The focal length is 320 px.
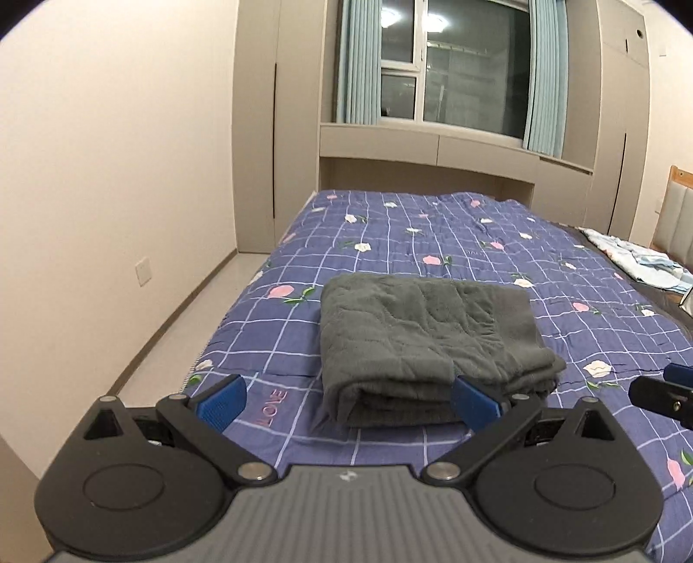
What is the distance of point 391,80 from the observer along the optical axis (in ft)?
6.61

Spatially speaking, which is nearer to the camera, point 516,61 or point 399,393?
point 399,393

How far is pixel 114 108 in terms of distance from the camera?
2.390ft

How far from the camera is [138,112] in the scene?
0.86 meters

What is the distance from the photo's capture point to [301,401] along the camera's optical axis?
0.34 metres

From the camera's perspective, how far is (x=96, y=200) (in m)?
0.77

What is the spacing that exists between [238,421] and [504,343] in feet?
0.95

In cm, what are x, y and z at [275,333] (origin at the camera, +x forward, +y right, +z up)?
(43.8, -10.4, -4.8)

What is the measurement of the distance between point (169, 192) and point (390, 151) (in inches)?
47.61

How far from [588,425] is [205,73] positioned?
1831mm

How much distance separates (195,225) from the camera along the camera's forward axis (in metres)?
1.45

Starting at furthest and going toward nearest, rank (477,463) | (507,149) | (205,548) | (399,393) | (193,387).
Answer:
1. (507,149)
2. (193,387)
3. (399,393)
4. (477,463)
5. (205,548)

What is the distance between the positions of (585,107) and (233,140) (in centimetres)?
243.8

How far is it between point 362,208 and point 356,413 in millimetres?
906

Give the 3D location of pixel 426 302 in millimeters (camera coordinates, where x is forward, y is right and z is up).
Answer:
(376, 92, -4)

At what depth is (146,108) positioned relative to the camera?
89.2cm

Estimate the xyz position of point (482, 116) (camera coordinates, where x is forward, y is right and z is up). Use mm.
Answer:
(2184, 1106, 1516)

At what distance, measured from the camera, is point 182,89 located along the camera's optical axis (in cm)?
108.2

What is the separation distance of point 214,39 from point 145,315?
1450mm

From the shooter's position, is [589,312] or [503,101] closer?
[589,312]

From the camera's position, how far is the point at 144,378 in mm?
1012

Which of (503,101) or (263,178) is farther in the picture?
(503,101)

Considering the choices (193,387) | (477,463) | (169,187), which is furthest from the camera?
(169,187)
